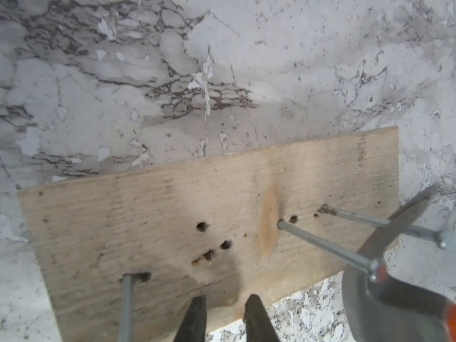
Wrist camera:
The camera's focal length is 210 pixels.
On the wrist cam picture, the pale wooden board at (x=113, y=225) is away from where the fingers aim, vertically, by 4.1 centimeters up.
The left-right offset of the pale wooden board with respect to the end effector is 4.0 centimeters to the left.
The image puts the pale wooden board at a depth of 7.7 centimeters.
